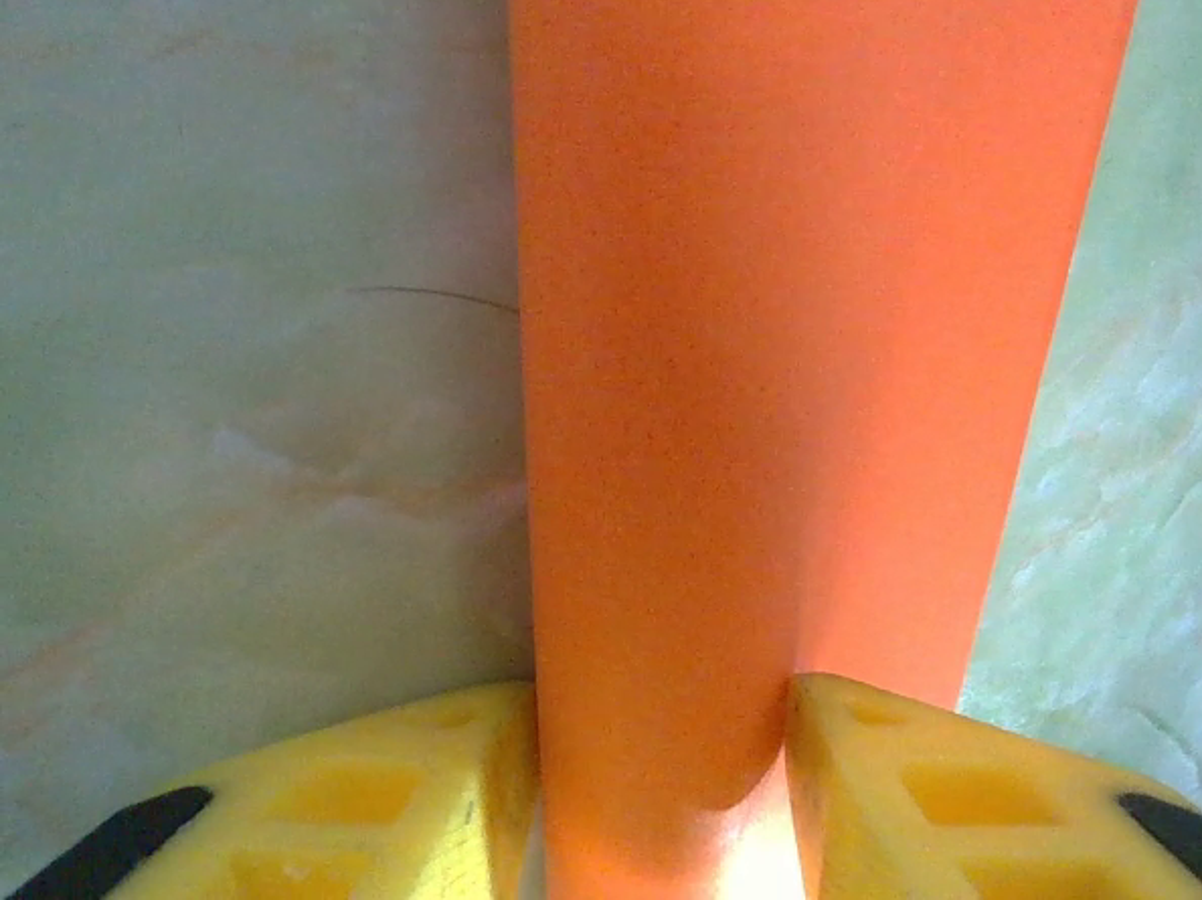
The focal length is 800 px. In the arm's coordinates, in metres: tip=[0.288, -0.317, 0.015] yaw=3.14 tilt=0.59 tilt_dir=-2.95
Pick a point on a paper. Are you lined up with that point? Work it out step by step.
Paper: pixel (810, 332)
Where the gripper would land: (656, 662)
Offset right in the image: about 0.016 m
Offset up in the image: about 0.039 m
Image right, in the arm's axes = (cos(yaw), sin(yaw)) = (cos(3.14), sin(3.14)) = (-1.000, 0.002)
Image up, in the arm's axes = (-sin(yaw), cos(yaw)) = (-0.002, -1.000)
Move = offset right * image right + offset up * image up = 0.016 * (-1.000, 0.002) + 0.039 * (-0.002, -1.000) = (-0.016, -0.039) m
New position = tip + move = (0.288, -0.317) + (-0.016, -0.039) = (0.272, -0.356) m
Length of the move = sqrt((-0.016)^2 + (-0.039)^2) = 0.042 m
Lined up (within 0.02 m)? 0.042 >= 0.02, so no
